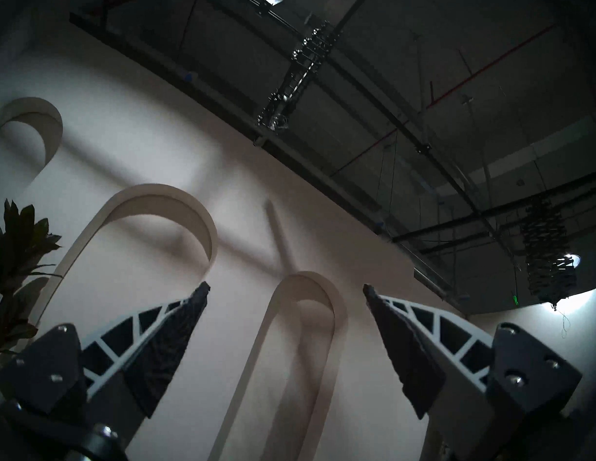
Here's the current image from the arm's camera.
Prompt: Depth to the surface at [417, 423], please. Report lengths in cm.
Response: around 236 cm

Prompt: Tell me how far into the scene the surface at [329, 449] sits, measured from the camera. Report lengths in cm.
Response: around 156 cm

Prompt: Give me the depth of the surface at [416, 53]. Report lengths in cm.
Response: around 256 cm

Prompt: So how far away from us is the surface at [200, 136] in this picture (cm)?
Response: around 184 cm

Prompt: How far apart are the surface at [492, 194] and the surface at [200, 136] in real space, point to point (cm)?
Response: around 467 cm

Prompt: What distance separates the surface at [408, 432] from the camera (cm)?
Response: around 226 cm

